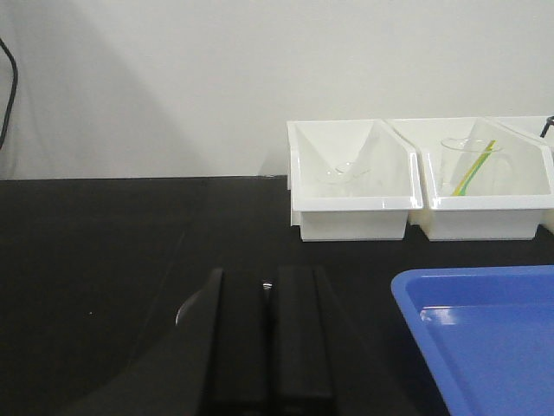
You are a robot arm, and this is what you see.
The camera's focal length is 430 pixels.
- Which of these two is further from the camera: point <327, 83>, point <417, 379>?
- point <327, 83>
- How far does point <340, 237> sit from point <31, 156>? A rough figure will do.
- approximately 60cm
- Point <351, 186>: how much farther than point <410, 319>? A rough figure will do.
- approximately 32cm
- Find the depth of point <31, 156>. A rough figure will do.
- approximately 80cm
